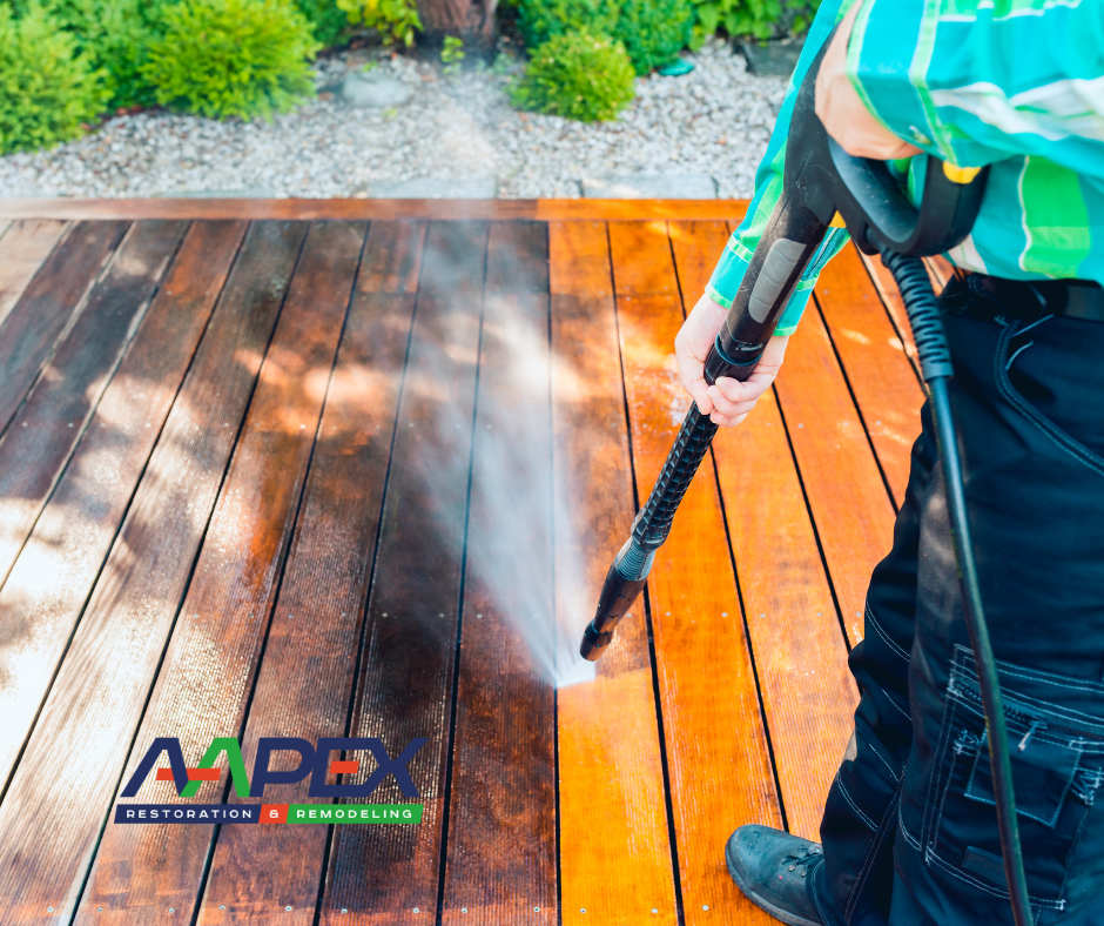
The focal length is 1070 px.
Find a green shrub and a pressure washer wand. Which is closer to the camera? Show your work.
Green shrub: pixel (577, 79), depth: about 365.6 cm
Pressure washer wand: pixel (697, 427), depth: about 147.2 cm
Depths: 147.2 < 365.6
Closer: pressure washer wand
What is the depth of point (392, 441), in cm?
241.3
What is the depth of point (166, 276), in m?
2.829
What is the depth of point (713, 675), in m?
2.008
